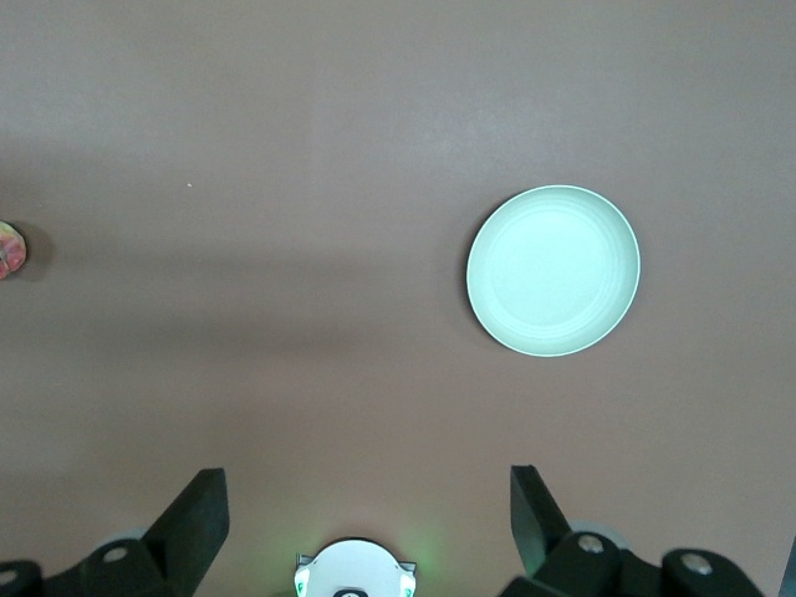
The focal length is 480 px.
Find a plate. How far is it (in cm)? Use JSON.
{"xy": [554, 264], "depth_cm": 63.2}
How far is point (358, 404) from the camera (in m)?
0.683
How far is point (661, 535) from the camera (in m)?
0.732
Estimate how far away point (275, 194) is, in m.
0.616
